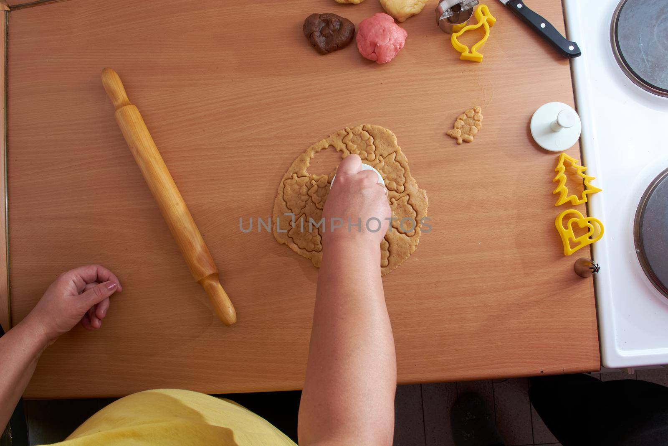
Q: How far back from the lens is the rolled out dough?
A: 640 millimeters
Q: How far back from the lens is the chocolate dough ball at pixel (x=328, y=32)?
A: 632 millimeters
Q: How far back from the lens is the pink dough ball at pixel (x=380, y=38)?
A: 605 millimeters
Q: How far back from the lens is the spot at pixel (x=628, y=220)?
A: 614 millimeters
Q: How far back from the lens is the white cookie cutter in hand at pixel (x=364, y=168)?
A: 612 millimeters
